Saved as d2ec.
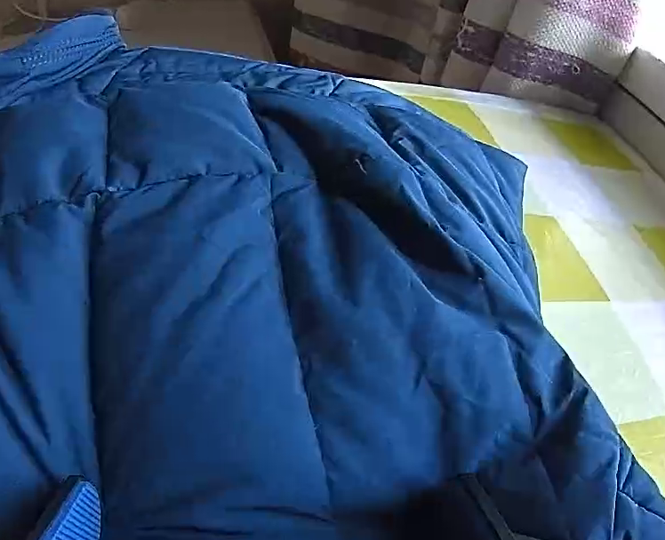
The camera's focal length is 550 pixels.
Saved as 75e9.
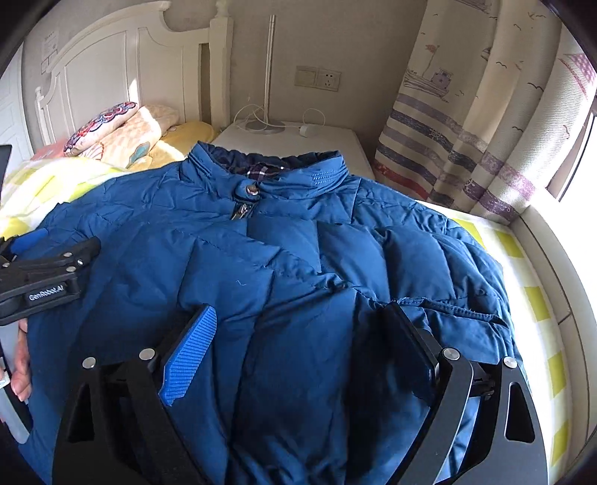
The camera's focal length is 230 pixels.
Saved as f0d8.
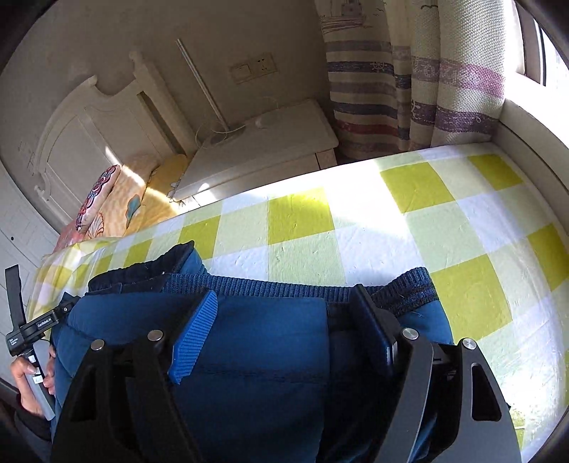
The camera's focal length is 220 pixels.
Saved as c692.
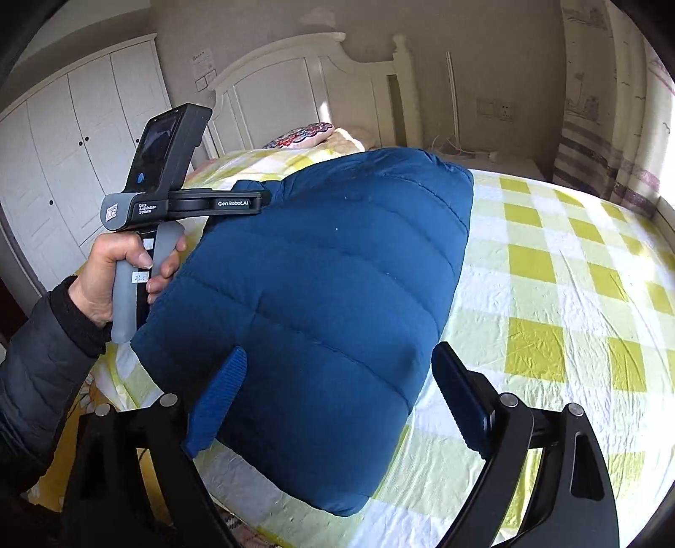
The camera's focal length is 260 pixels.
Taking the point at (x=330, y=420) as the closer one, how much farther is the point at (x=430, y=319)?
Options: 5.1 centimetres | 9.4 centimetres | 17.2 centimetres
5.1 centimetres
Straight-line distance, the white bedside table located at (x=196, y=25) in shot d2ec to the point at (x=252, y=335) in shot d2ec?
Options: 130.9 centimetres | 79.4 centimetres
79.4 centimetres
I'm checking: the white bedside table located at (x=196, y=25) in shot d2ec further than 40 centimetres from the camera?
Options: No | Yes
Yes
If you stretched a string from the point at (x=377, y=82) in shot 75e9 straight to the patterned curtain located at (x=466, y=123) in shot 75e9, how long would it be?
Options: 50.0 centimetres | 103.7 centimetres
50.0 centimetres
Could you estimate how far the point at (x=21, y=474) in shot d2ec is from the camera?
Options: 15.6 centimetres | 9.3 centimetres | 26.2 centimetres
9.3 centimetres
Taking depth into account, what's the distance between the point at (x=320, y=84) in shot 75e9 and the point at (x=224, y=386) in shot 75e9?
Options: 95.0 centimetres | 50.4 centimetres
95.0 centimetres
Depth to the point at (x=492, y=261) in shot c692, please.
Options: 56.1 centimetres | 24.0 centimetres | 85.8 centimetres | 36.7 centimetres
24.0 centimetres
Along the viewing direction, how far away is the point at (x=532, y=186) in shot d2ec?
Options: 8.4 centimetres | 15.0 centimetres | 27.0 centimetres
27.0 centimetres
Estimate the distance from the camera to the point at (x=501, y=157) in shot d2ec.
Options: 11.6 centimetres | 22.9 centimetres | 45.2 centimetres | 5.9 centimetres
22.9 centimetres
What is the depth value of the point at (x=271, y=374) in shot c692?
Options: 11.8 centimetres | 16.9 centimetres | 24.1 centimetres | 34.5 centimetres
11.8 centimetres
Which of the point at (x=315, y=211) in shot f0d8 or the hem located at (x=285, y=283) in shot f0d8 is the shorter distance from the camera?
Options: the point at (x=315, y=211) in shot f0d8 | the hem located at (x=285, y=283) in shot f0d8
the hem located at (x=285, y=283) in shot f0d8
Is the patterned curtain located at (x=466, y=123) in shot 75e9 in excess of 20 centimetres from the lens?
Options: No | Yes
Yes
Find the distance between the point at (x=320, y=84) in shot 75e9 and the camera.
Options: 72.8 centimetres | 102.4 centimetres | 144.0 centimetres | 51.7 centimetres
72.8 centimetres
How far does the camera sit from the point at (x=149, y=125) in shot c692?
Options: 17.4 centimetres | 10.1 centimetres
17.4 centimetres
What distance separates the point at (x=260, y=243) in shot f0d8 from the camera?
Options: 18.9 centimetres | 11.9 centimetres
18.9 centimetres
